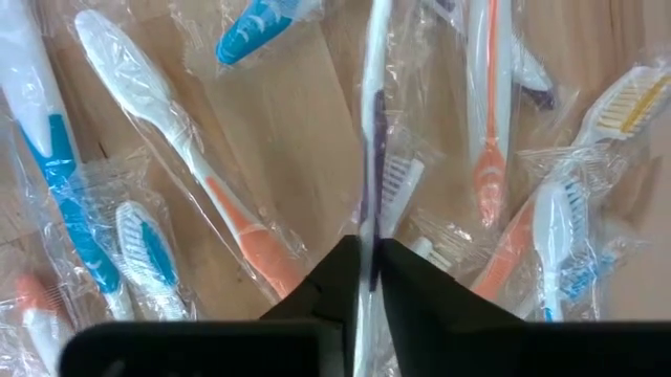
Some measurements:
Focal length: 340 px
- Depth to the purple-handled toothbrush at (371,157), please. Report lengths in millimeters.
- I'd estimate 118 mm.
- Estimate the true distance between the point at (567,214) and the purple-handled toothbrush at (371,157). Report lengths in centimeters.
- Approximately 7.6 cm.
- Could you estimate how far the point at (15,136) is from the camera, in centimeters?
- I'd estimate 9.8 cm.
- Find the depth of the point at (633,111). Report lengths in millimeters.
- Maybe 135 mm.
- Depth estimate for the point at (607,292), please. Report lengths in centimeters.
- Estimated at 16.2 cm.
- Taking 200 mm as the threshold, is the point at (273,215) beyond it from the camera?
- Nope
